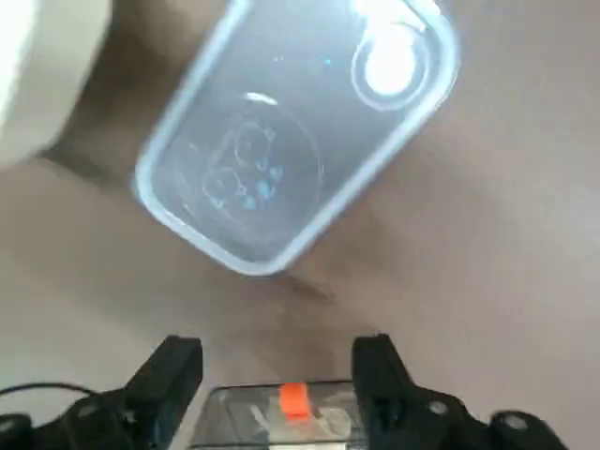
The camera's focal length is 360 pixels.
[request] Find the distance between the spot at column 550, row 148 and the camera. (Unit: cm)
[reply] roughly 20.2cm
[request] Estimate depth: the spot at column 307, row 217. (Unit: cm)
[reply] roughly 23.1cm
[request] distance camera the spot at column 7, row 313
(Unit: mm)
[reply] roughly 291mm
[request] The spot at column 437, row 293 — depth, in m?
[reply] roughly 0.251m
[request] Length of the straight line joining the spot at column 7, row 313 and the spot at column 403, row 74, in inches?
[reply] roughly 13.5in
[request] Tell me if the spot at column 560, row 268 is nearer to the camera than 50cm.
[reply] yes
